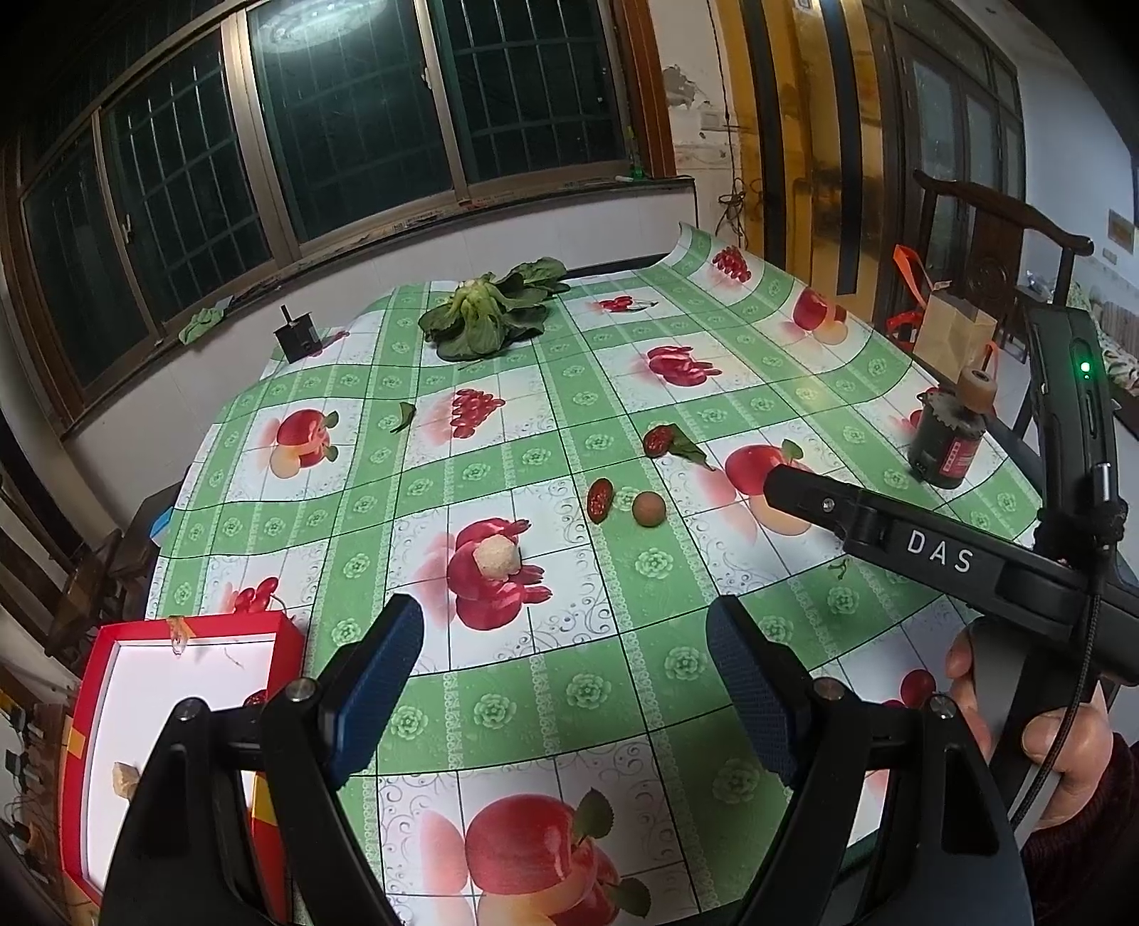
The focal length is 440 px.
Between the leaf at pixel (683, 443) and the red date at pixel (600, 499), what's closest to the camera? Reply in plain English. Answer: The red date.
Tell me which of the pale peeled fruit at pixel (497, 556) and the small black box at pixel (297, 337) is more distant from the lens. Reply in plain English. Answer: The farther one is the small black box.
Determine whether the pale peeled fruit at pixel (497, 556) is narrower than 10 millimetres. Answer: No
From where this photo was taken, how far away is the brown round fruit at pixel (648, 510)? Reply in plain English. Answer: Roughly 266 millimetres from the viewpoint.
